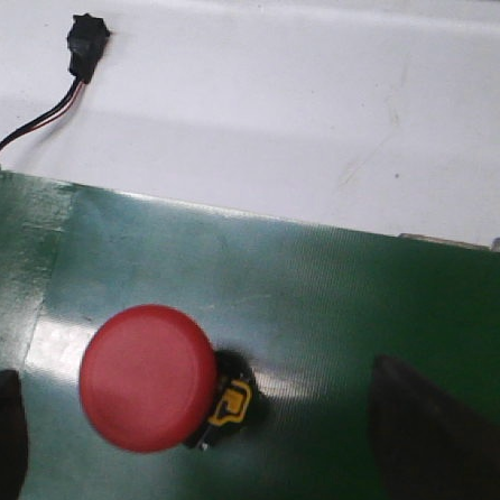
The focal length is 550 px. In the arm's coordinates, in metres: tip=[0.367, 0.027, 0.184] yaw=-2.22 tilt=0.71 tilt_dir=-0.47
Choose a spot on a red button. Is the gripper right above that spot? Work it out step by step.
Red button: at (148, 372)
Going straight down, the gripper lands at: (218, 413)
Error right in the picture ~ -0.016 m
Error up in the picture ~ 0.010 m
Picture right, in the arm's axes = (cos(yaw), sin(yaw)) = (cos(-2.22), sin(-2.22)) = (-0.605, -0.797)
Picture up, in the arm's axes = (-sin(yaw), cos(yaw)) = (0.797, -0.605)
Move = error right * picture right + error up * picture up = -0.016 * (-0.605, -0.797) + 0.010 * (0.797, -0.605) = (0.018, 0.007) m
Goal = tip + move = (0.367, 0.027) + (0.018, 0.007) = (0.385, 0.034) m
Distance to move = sqrt(0.018**2 + 0.007**2) = 0.019 m
Lined up (within 0.02 m)? 0.019 < 0.02, so yes
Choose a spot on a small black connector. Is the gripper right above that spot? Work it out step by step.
Small black connector: at (89, 34)
Going straight down, the gripper lands at: (218, 413)
Error right in the picture ~ -0.087 m
Error up in the picture ~ 0.234 m
Picture right, in the arm's axes = (cos(yaw), sin(yaw)) = (cos(-2.22), sin(-2.22)) = (-0.605, -0.797)
Picture up, in the arm's axes = (-sin(yaw), cos(yaw)) = (0.797, -0.605)
Move = error right * picture right + error up * picture up = -0.087 * (-0.605, -0.797) + 0.234 * (0.797, -0.605) = (0.239, -0.072) m
Goal = tip + move = (0.367, 0.027) + (0.239, -0.072) = (0.606, -0.045) m
Distance to move = sqrt(0.239**2 + (-0.072)**2) = 0.250 m
Lined up (within 0.02 m)? 0.250 >= 0.02, so no
